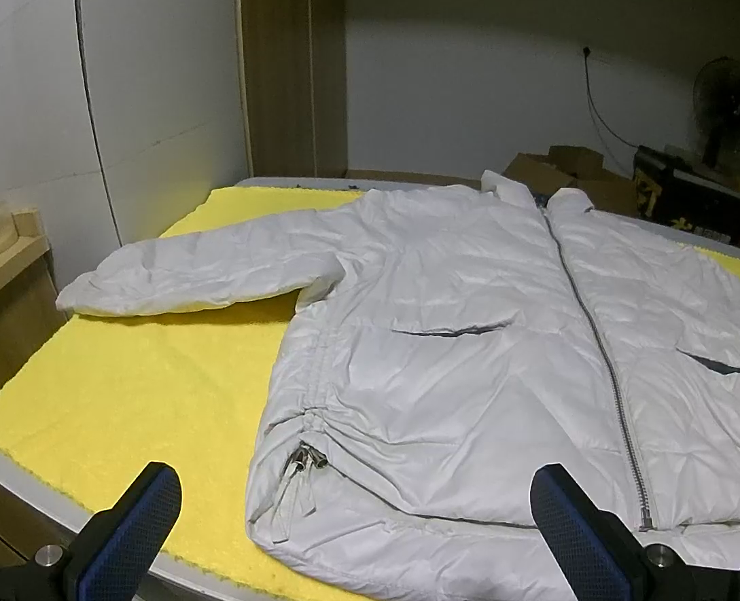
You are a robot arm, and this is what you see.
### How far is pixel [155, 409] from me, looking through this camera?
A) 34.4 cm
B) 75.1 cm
A) 34.4 cm

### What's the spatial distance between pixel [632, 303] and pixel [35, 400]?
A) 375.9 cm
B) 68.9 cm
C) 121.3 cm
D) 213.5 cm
B) 68.9 cm

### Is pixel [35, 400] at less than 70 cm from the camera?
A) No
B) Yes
B) Yes

